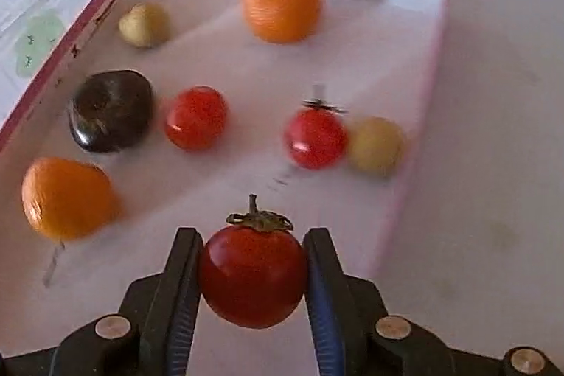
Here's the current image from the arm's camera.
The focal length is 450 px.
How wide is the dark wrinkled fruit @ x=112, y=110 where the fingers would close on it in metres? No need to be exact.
Approx. 0.04m.
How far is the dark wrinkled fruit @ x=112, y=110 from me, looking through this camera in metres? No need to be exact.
Approx. 0.20m.
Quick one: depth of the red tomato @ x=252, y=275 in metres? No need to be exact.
Approx. 0.10m.
